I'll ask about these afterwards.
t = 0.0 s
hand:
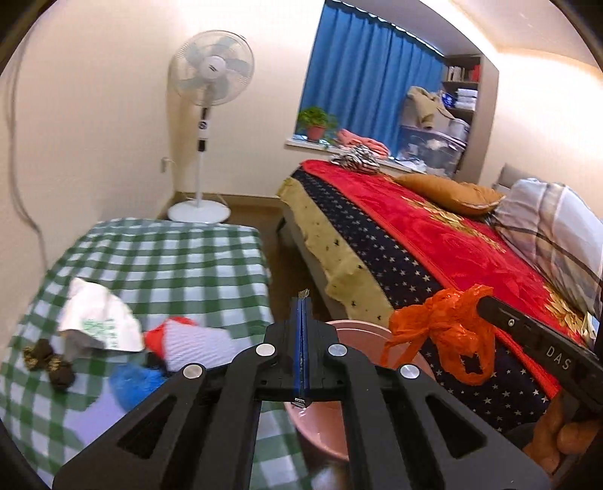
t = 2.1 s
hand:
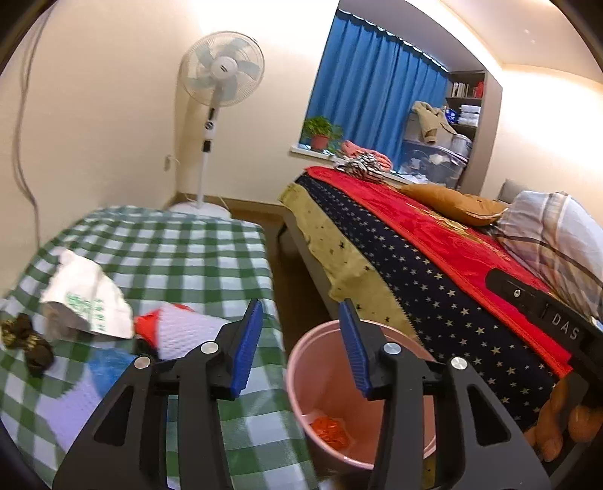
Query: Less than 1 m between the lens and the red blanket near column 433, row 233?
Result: Yes
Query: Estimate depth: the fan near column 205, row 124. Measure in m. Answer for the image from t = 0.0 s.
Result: Approx. 1.08 m
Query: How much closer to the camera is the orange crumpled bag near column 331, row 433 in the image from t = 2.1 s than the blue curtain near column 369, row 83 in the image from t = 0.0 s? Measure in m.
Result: 1.53 m
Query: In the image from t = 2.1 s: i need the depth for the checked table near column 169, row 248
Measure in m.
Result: Approx. 0.40 m
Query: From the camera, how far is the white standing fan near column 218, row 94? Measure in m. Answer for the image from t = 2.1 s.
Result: Approx. 0.99 m
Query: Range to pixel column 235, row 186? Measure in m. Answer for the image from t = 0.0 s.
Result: Approx. 1.53 m
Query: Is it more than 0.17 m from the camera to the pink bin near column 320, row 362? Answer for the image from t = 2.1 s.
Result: Yes
